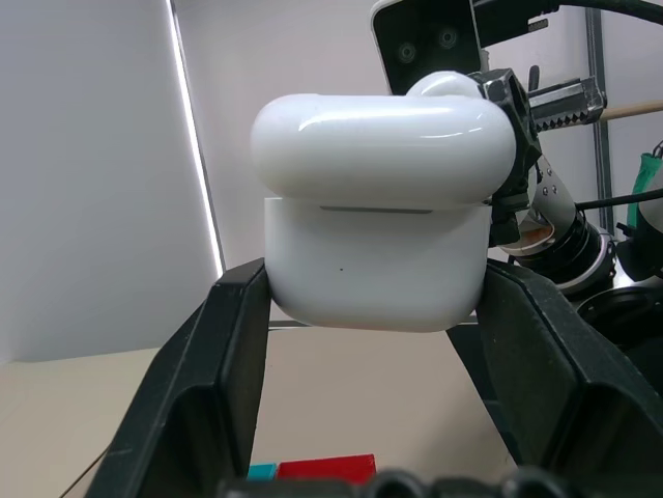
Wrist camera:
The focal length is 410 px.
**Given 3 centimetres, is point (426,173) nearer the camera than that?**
no

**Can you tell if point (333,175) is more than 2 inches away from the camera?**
yes

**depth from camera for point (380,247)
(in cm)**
about 8.8 centimetres

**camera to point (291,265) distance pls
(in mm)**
about 90 millimetres

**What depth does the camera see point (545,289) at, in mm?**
about 76 millimetres

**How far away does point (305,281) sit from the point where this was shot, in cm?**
about 9.1 centimetres

